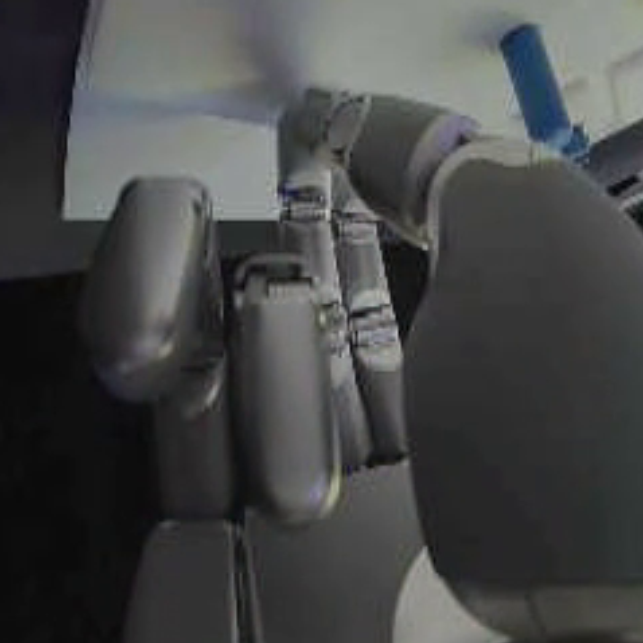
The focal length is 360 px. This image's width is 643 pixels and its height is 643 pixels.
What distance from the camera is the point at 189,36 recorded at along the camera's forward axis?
9.2 centimetres

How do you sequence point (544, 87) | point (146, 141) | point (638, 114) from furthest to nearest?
point (638, 114), point (146, 141), point (544, 87)

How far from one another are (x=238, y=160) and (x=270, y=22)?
3.02 inches

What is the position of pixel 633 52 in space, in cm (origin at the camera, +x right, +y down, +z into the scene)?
(17.2, -12.1, 12.7)

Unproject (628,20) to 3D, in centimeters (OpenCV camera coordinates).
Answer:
(14.1, -11.5, 10.3)

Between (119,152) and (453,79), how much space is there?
14.5cm

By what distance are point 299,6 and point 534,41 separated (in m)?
0.086

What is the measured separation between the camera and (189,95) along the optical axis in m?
0.116

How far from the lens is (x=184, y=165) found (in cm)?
15.7

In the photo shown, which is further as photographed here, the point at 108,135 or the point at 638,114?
the point at 638,114

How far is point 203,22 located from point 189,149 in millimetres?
63

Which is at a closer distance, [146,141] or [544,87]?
[544,87]

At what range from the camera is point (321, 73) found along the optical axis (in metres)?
0.121

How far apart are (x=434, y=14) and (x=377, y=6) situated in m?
0.022

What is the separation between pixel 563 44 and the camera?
0.121m

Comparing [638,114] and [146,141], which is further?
[638,114]

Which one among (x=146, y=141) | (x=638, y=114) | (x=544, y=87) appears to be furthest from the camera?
(x=638, y=114)

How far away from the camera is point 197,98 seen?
0.389 feet

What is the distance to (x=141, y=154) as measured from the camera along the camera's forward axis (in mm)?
140

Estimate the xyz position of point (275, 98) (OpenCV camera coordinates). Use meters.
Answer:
(-0.020, -0.067, 0.129)

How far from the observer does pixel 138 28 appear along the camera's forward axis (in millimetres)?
85

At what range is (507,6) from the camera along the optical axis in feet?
0.322

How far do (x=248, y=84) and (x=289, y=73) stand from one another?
0.015 meters
